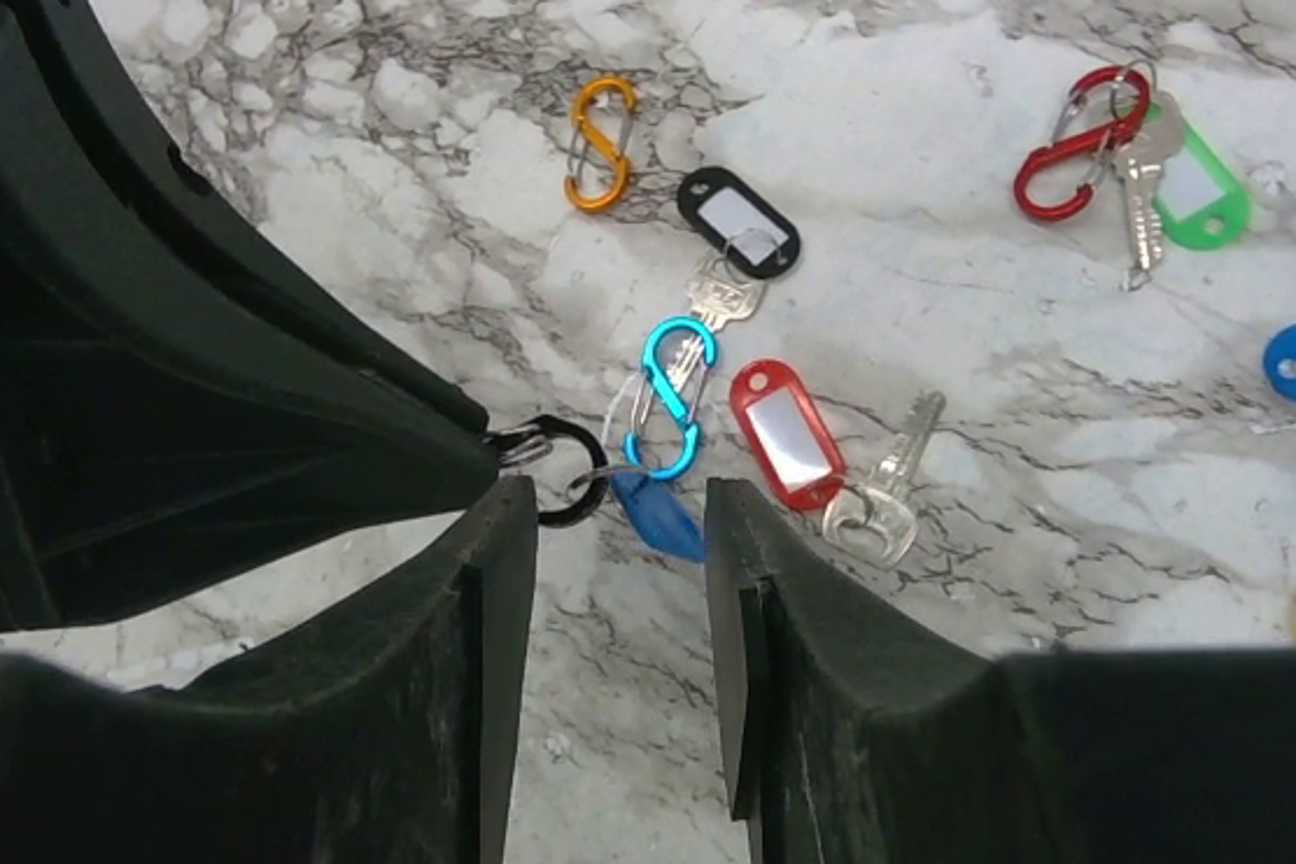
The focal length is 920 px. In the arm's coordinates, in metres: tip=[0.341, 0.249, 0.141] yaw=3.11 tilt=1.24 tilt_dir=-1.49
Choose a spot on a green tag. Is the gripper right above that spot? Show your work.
Green tag: pixel (1194, 192)
Going straight down, the gripper lands at: (765, 582)
Error right in the image ≈ 0.128 m
Error up in the image ≈ 0.100 m
Image right, in the arm's axes = (cos(yaw), sin(yaw)) = (cos(3.11), sin(3.11)) = (-1.000, 0.032)
Image up, in the arm's axes = (-sin(yaw), cos(yaw)) = (-0.032, -1.000)
Move = error right * image right + error up * image up = 0.128 * (-1.000, 0.032) + 0.100 * (-0.032, -1.000) = (-0.131, -0.096) m
Goal = tip + move = (0.341, 0.249) + (-0.131, -0.096) = (0.210, 0.153) m
Length of the move = sqrt((-0.131)^2 + (-0.096)^2) = 0.162 m
Lined up (within 0.02 m)? 0.162 >= 0.02, so no
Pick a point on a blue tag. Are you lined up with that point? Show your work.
Blue tag: pixel (663, 513)
Going straight down, the gripper lands at: (765, 582)
Error right in the image ≈ -0.029 m
Error up in the image ≈ 0.021 m
Image right, in the arm's axes = (cos(yaw), sin(yaw)) = (cos(3.11), sin(3.11)) = (-1.000, 0.032)
Image up, in the arm's axes = (-sin(yaw), cos(yaw)) = (-0.032, -1.000)
Move = error right * image right + error up * image up = -0.029 * (-1.000, 0.032) + 0.021 * (-0.032, -1.000) = (0.028, -0.022) m
Goal = tip + move = (0.341, 0.249) + (0.028, -0.022) = (0.369, 0.227) m
Length of the move = sqrt(0.028^2 + (-0.022)^2) = 0.036 m
Lined up (within 0.02 m)? 0.036 >= 0.02, so no
